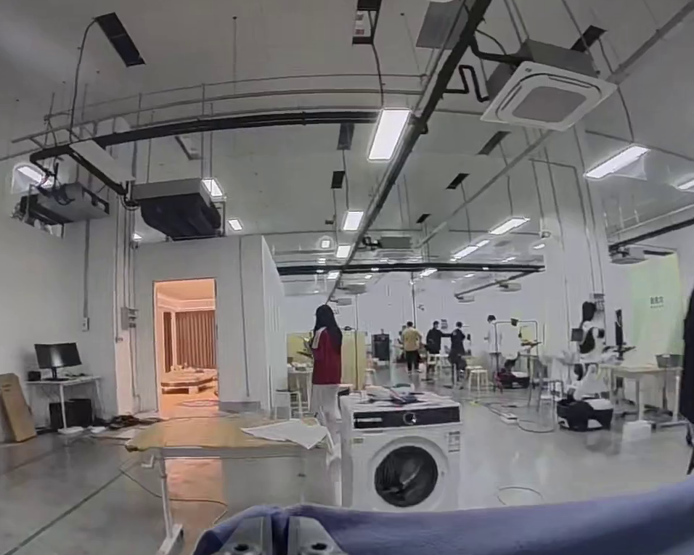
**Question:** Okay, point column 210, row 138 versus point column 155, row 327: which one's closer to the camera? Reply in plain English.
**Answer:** Of point column 155, row 327 and point column 210, row 138, the one nearer the lens is point column 155, row 327.

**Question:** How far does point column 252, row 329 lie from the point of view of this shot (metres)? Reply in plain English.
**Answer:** The camera is separated from point column 252, row 329 by 6.90 m.

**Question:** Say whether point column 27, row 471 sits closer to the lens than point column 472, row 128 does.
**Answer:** yes

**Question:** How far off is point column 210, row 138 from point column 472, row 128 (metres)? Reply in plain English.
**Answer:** The 3D distance between point column 472, row 128 and point column 210, row 138 comes to 5.32 m.

